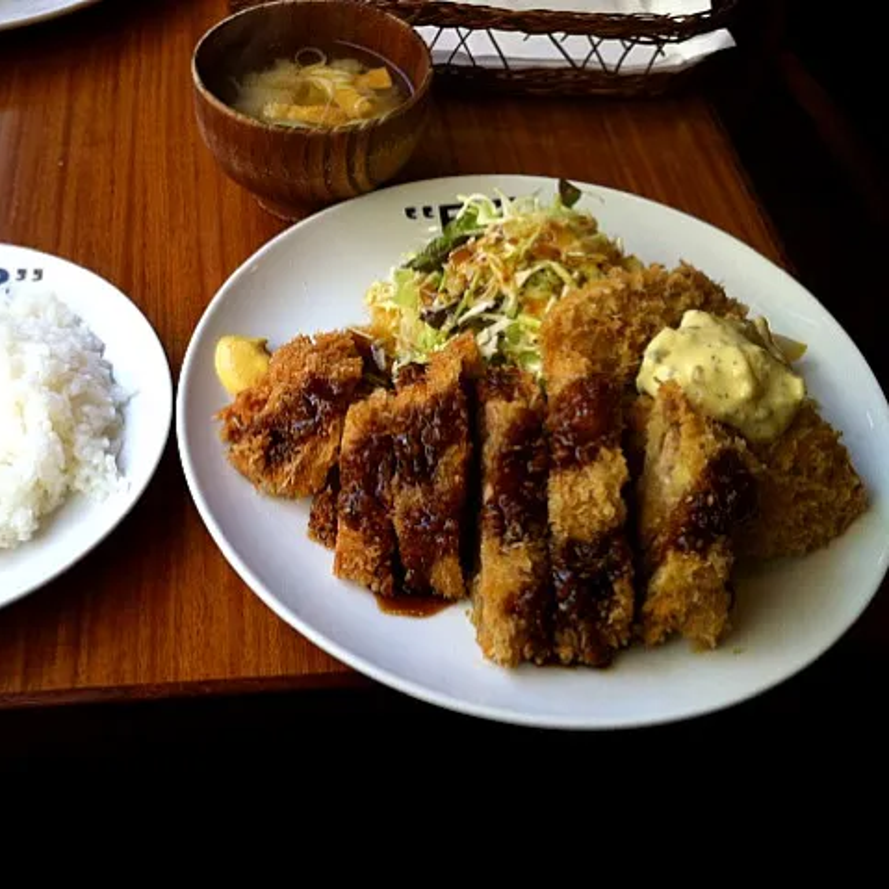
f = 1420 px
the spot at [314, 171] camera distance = 55.0 centimeters
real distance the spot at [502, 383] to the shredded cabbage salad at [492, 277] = 6.9 centimeters
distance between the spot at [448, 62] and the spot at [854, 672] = 32.6 centimeters
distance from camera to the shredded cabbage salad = 54.0 centimeters
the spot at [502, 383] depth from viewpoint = 48.7 centimeters
